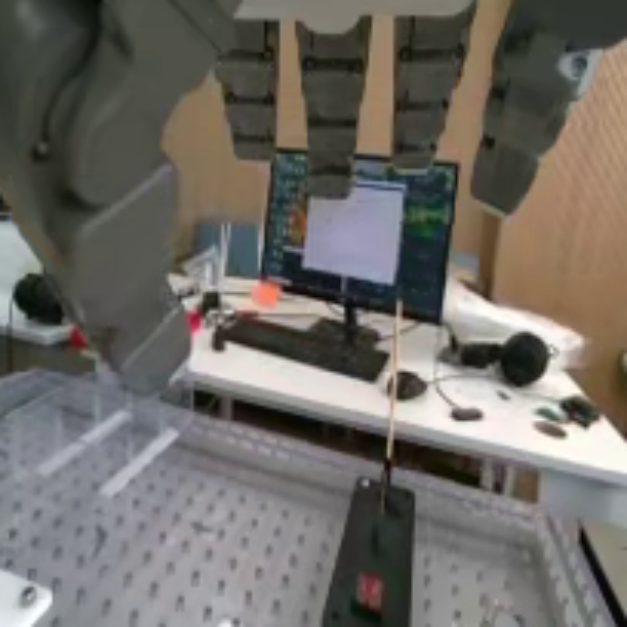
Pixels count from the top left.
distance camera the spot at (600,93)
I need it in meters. 2.282 m.
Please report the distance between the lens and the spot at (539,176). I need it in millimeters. 2397 mm.
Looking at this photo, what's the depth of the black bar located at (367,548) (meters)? 0.401 m.
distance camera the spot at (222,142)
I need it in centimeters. 313.4 cm.
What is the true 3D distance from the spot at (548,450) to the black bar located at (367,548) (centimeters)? 54.6 cm.
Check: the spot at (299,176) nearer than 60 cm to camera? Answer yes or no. No.
